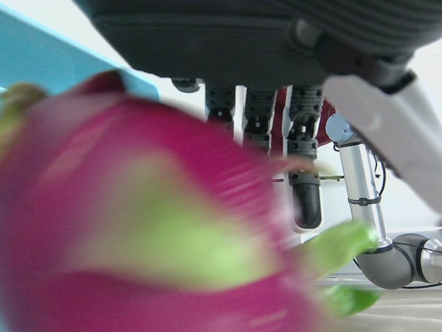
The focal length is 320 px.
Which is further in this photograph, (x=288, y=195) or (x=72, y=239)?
(x=288, y=195)

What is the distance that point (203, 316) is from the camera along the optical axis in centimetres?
10.2

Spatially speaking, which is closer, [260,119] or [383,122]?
[383,122]

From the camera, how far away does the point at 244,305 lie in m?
0.10

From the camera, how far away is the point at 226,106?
7.21 inches

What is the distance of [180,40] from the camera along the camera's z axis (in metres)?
0.08

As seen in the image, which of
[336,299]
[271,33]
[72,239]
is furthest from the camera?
[336,299]

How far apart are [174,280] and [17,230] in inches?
1.98

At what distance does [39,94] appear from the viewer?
139 mm

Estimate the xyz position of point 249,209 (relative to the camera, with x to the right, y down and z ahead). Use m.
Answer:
(0.009, 0.016, 0.110)

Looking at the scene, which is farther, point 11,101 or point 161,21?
point 11,101

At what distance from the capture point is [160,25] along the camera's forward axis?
78mm

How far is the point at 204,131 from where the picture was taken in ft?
0.38

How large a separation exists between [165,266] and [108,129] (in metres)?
0.05

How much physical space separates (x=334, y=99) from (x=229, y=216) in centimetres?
4.8

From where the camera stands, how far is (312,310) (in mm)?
121

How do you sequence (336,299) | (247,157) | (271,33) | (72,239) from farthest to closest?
(336,299)
(247,157)
(72,239)
(271,33)

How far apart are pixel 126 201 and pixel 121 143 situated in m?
0.02

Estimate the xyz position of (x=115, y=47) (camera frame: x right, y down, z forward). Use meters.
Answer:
(-0.031, -0.034, 0.092)

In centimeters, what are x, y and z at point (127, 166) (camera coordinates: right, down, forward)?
(-3.0, 0.0, 10.1)

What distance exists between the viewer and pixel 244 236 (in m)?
0.11
